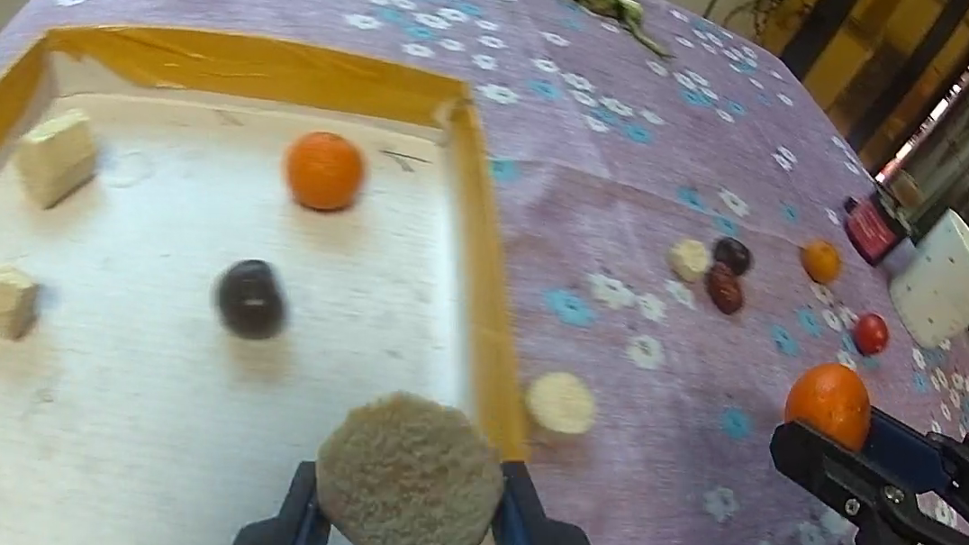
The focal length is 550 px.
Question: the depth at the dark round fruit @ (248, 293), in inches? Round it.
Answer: About 7 inches.

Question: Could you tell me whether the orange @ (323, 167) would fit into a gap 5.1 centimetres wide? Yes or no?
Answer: Yes.

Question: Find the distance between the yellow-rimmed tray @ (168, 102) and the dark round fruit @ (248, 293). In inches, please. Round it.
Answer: About 6 inches.

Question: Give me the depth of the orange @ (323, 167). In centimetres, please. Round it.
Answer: About 22 centimetres.

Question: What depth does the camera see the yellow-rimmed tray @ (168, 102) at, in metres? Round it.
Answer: About 0.25 metres.

